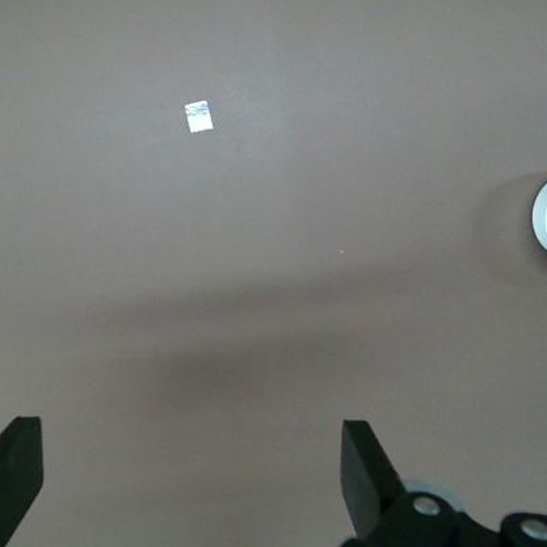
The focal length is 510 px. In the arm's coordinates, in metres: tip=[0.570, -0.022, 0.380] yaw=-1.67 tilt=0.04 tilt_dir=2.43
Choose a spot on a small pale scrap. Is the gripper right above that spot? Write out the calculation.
Small pale scrap: at (200, 118)
Where the gripper would land: (225, 251)
Offset right in the image ≈ -0.024 m
Offset up in the image ≈ 0.141 m
Image right, in the arm's axes = (cos(yaw), sin(yaw)) = (cos(-1.67), sin(-1.67)) = (-0.099, -0.995)
Image up, in the arm's axes = (-sin(yaw), cos(yaw)) = (0.995, -0.099)
Move = offset right × image right + offset up × image up = -0.024 × (-0.099, -0.995) + 0.141 × (0.995, -0.099) = (0.143, 0.010) m
New position = tip + move = (0.570, -0.022) + (0.143, 0.010) = (0.713, -0.012) m
Distance to move = √(0.143² + 0.010²) = 0.143 m
Lined up (within 0.02 m)? 0.143 ≥ 0.02, so no
